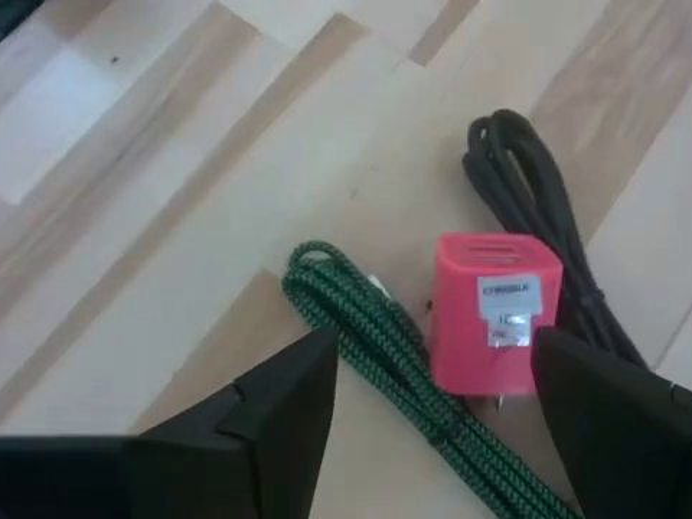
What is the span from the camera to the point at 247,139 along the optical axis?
0.606 feet

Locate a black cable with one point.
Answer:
(542, 202)

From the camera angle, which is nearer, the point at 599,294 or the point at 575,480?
the point at 575,480

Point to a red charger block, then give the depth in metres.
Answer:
(496, 332), 0.122 metres

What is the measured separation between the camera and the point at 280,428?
0.069 metres

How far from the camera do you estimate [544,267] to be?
0.392 feet

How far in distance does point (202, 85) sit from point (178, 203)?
0.162ft

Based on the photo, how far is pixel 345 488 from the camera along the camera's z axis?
0.154 m

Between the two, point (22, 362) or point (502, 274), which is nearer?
point (502, 274)

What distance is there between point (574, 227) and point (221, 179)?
0.422ft

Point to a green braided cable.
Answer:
(368, 346)

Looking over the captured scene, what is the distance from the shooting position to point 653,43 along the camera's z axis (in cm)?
18.2

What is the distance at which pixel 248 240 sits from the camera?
0.576 feet

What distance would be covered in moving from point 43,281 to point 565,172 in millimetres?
196

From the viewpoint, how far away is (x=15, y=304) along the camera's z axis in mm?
177

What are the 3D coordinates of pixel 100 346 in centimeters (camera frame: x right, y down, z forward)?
(-8.5, 3.0, 17.1)

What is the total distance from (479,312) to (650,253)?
9.0 centimetres

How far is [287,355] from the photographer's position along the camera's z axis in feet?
0.290

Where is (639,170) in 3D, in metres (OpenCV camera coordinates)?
(0.113, -0.034, 0.170)

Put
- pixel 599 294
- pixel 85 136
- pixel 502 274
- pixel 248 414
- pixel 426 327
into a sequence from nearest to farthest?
pixel 248 414 → pixel 502 274 → pixel 599 294 → pixel 426 327 → pixel 85 136
